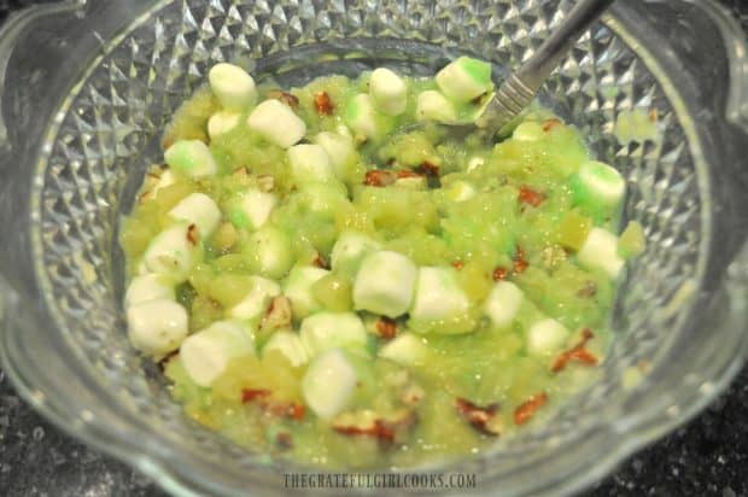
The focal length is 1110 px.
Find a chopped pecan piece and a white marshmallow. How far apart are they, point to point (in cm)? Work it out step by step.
Chopped pecan piece: at (375, 425), depth ≈ 22.0 cm
White marshmallow: at (215, 350), depth ≈ 22.7 cm
Gap across the image ≈ 3.6 cm
Depth gap = 22.7 - 22.0 = 0.7 cm
Straight-line distance = √(gap across the image² + depth gap²) = √(3.6² + 0.7²) = 3.7 cm
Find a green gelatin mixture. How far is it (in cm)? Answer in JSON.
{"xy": [410, 218], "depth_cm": 25.4}
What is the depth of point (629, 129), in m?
0.268
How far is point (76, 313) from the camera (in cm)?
23.5
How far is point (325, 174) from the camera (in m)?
0.260
